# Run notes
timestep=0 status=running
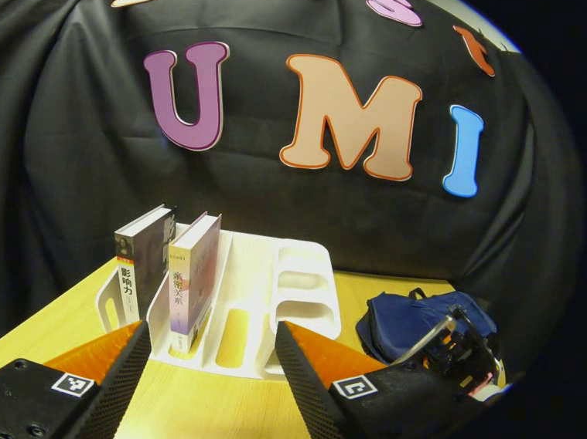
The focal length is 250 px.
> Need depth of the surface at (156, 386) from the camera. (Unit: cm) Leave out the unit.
25.1
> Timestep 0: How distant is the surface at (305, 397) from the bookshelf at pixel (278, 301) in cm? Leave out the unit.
24.8
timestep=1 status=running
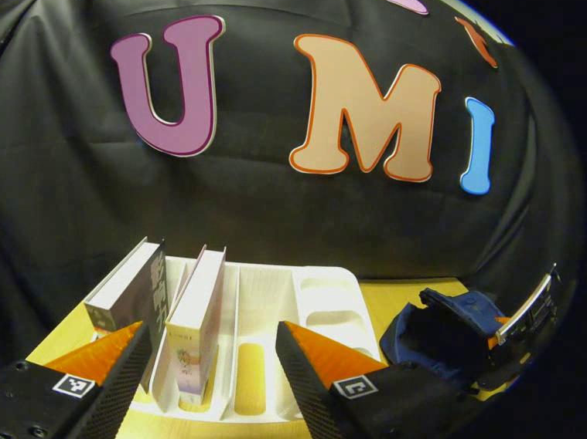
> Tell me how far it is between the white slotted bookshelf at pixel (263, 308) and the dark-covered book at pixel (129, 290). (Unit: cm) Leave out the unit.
25.2
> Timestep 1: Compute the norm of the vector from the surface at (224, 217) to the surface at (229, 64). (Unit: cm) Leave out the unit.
33.1
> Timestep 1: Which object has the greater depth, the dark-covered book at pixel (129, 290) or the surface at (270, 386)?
surface at (270, 386)
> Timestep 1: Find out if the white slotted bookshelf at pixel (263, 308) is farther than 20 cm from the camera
Yes
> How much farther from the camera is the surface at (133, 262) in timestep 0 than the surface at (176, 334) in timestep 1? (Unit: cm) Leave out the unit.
8.8
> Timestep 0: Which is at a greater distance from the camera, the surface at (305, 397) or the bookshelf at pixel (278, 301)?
bookshelf at pixel (278, 301)
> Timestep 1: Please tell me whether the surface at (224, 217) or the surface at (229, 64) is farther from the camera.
surface at (224, 217)
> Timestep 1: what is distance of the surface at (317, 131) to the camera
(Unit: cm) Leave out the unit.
41.6
